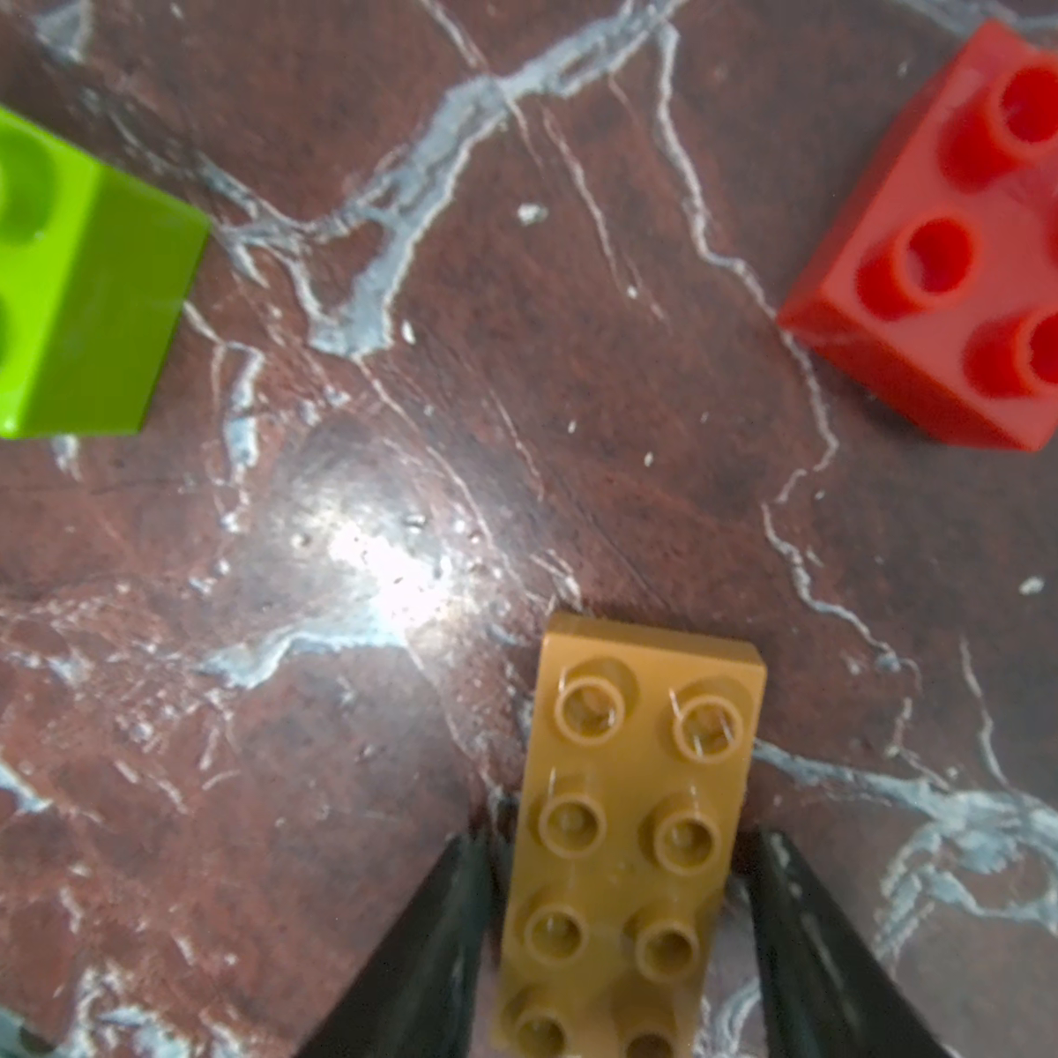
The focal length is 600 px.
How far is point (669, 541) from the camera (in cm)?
9.0
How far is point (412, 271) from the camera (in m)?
0.084
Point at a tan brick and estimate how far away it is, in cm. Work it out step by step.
Pixel: (637, 843)
Edge pixels: (516, 830), (730, 866)
Size in the image = sqrt((730 - 516)^2 + (866 - 830)^2) = 217 px
Physical size: about 3.1 cm
Distance = focal length * physical size / size in the image = 600 * 3.1 / 217 = 8.6 cm
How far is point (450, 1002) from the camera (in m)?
0.077
